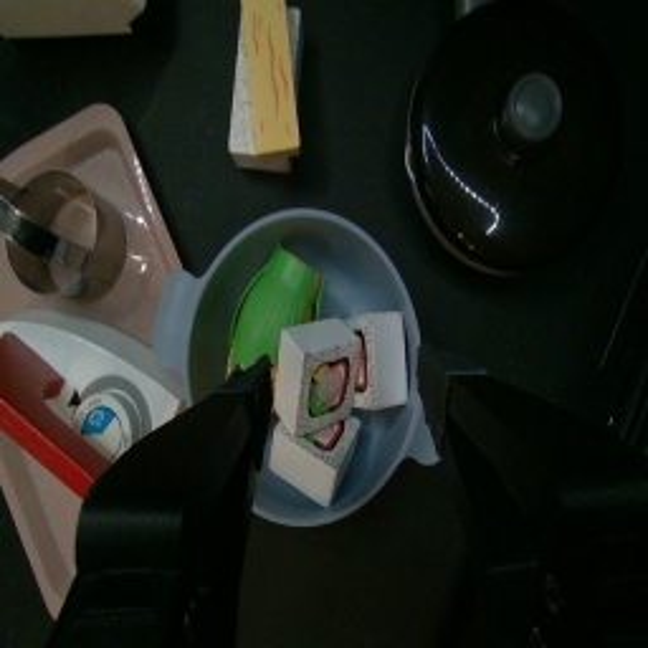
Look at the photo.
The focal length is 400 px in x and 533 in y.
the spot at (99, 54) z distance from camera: 10.9 in.
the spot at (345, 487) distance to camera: 8.7 in.
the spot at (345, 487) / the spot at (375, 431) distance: 1.2 in.
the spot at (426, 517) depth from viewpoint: 9.7 in.
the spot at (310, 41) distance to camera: 10.4 in.
